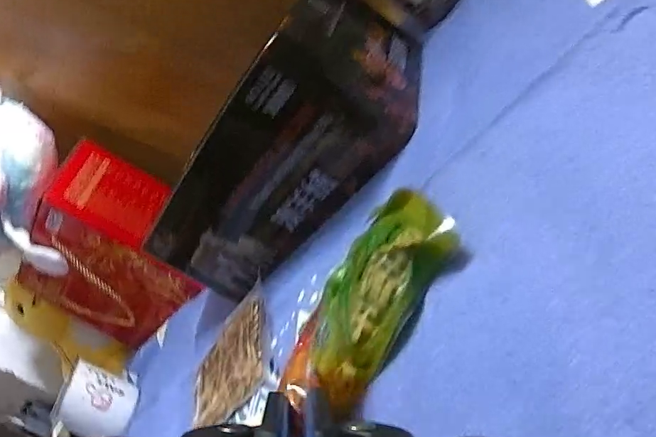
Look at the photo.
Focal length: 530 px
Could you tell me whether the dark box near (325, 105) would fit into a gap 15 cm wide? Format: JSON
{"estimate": true}

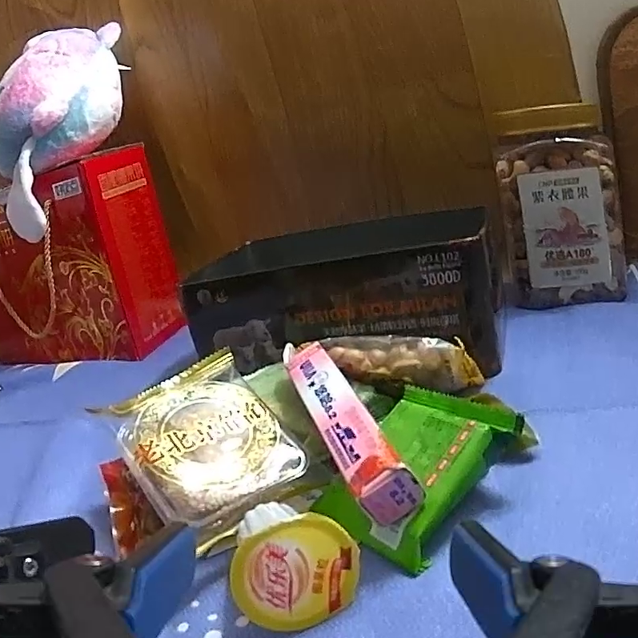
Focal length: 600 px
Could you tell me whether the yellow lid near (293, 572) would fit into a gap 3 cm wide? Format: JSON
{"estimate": false}

